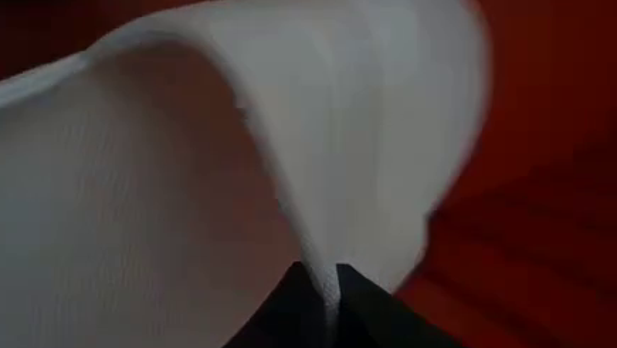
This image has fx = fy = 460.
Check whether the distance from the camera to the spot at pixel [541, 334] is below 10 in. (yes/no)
yes
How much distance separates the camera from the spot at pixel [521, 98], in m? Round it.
Its depth is about 0.21 m.
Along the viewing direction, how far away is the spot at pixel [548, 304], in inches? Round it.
I'd estimate 5 in.
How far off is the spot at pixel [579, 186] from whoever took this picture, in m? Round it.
Estimated at 0.20 m.
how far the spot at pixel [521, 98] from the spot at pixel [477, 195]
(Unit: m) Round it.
I'd say 0.05 m.
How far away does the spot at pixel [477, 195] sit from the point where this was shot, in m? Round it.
About 0.21 m.
